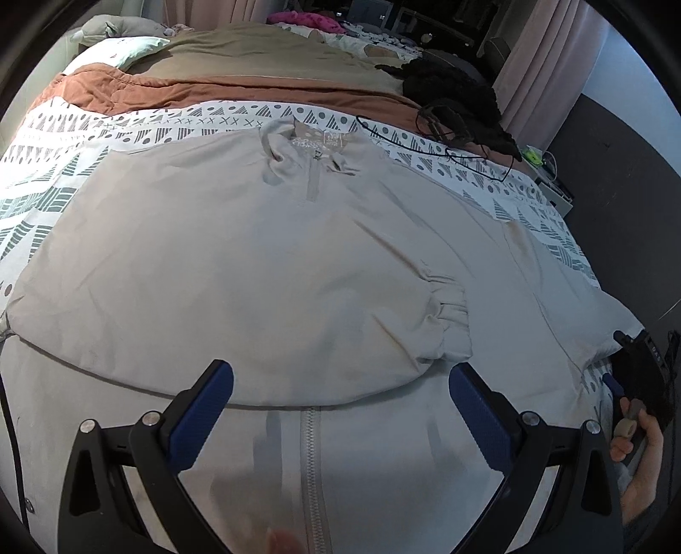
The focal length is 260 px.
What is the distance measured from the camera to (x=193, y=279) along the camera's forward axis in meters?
0.187

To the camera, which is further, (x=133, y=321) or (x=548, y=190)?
(x=548, y=190)

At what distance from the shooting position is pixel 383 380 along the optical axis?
16.2 centimetres

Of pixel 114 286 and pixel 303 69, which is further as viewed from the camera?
pixel 303 69

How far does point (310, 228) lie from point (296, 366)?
14.0 centimetres

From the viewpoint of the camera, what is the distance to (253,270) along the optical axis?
0.672 ft

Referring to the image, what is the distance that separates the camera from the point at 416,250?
0.278 metres

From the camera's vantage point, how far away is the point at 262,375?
0.156 metres

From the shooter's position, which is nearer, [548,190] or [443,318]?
[443,318]

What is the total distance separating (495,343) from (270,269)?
23.0 cm

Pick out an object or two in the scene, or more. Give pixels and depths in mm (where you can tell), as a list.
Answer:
- elastic cuff [450,315]: 197 mm
- pillow [124,46]
- patterned bedspread [46,170]
- large beige zip-front garment [264,255]: 217 mm
- zipper [313,468]: 136 mm
- brown blanket [212,89]: 434 mm

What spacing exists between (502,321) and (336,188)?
0.822ft

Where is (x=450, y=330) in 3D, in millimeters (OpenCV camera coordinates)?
(87, 33, 189)

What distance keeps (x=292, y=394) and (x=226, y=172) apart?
266mm

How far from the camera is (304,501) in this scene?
12.0 cm

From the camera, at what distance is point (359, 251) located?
0.234 metres

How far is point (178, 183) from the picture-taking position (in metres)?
0.248

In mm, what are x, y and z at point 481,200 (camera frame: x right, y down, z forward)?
(276, -171, 433)
